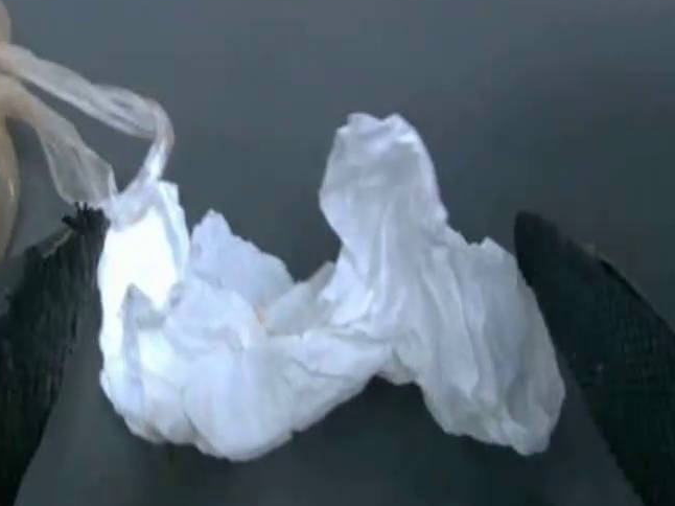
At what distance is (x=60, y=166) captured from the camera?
0.537 feet

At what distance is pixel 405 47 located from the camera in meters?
0.226

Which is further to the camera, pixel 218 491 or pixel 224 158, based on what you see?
pixel 224 158

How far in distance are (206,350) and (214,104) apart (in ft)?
0.334

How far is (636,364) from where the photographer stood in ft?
0.310

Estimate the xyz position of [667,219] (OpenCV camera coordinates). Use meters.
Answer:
(0.109, -0.009, 0.182)

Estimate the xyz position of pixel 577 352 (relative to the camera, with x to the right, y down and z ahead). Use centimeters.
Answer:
(4.8, 1.5, 11.0)

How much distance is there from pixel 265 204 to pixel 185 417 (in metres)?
0.070

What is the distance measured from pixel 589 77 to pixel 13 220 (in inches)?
8.90

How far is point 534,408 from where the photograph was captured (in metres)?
0.123

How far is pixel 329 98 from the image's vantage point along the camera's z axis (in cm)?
20.5

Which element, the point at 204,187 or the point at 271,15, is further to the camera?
the point at 271,15

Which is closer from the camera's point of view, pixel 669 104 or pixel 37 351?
pixel 37 351

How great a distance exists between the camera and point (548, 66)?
22.5cm

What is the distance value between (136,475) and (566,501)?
0.346 feet

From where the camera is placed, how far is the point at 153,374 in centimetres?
11.9

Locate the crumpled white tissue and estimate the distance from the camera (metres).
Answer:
(317, 312), 0.127 metres

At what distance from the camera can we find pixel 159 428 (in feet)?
0.393
